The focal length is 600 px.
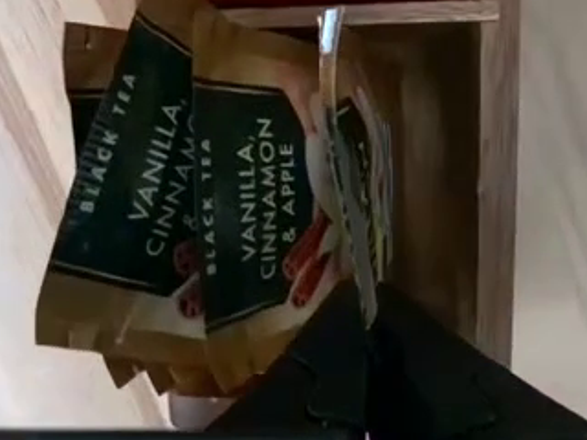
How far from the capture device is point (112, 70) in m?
0.105

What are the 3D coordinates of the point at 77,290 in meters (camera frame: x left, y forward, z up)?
(0.035, 0.098, -0.011)

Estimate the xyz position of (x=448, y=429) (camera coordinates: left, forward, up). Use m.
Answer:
(-0.016, 0.061, -0.022)

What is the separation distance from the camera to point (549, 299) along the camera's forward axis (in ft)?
0.569

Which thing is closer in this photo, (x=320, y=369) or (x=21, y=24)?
(x=320, y=369)

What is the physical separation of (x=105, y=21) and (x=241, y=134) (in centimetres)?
8.8

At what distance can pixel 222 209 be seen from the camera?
107 millimetres

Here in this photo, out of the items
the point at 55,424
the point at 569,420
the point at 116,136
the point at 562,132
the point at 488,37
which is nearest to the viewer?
the point at 569,420

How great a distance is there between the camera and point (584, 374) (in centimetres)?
17.6

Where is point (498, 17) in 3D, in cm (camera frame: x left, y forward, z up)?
(-4.2, 11.9, 4.2)

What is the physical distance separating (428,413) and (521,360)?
0.126 m

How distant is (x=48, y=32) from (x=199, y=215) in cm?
10.3

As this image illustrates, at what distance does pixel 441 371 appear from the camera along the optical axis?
0.230ft

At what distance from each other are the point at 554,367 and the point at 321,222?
0.105m

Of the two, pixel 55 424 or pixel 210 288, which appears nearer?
pixel 210 288

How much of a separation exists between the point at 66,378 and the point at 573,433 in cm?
17.2

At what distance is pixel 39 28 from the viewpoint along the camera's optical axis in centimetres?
17.4

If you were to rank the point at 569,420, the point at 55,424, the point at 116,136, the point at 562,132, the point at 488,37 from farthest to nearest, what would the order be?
1. the point at 55,424
2. the point at 562,132
3. the point at 488,37
4. the point at 116,136
5. the point at 569,420

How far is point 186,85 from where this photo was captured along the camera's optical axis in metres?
0.105

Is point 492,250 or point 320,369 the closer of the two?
point 320,369

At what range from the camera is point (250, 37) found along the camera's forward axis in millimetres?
112

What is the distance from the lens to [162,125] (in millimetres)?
103

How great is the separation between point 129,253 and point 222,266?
0.054ft
